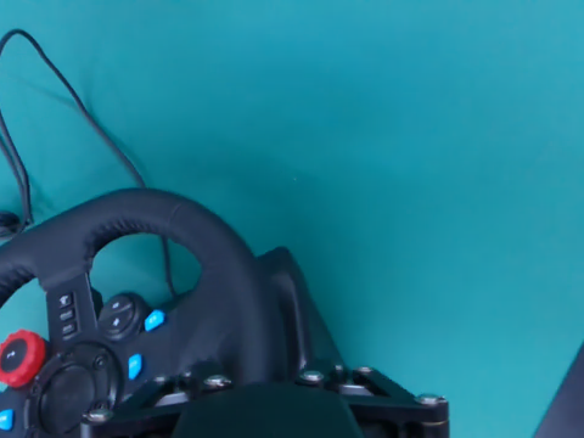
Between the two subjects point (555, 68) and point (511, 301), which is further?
point (511, 301)

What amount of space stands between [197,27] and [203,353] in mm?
259

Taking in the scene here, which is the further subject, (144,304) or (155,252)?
(155,252)

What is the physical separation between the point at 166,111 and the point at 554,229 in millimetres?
325

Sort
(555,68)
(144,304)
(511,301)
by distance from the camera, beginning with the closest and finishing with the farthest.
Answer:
1. (144,304)
2. (555,68)
3. (511,301)

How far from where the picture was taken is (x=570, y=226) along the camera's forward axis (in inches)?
17.50

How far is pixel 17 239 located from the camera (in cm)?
37.9

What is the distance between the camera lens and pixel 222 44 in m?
0.43

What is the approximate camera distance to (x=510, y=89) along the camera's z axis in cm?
42.6

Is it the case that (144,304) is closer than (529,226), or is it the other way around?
(144,304)

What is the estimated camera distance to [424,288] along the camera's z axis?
0.46 meters

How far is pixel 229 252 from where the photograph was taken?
1.037 feet

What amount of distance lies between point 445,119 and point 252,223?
17.5cm

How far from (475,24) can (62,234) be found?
13.12 inches

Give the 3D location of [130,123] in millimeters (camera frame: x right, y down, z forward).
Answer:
(-133, -79, 451)

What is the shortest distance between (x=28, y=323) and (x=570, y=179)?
47.6 centimetres

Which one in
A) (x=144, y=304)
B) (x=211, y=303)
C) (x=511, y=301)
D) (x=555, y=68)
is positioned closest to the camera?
(x=211, y=303)

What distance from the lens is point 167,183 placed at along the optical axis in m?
0.46

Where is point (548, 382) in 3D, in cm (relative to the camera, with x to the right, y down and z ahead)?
(21.5, 13.8, 47.2)

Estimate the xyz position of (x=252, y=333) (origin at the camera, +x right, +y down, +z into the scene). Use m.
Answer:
(-0.021, 0.062, 0.295)

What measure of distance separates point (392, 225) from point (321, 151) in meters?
0.08

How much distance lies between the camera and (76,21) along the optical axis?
0.44 m

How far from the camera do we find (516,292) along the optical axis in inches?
18.04
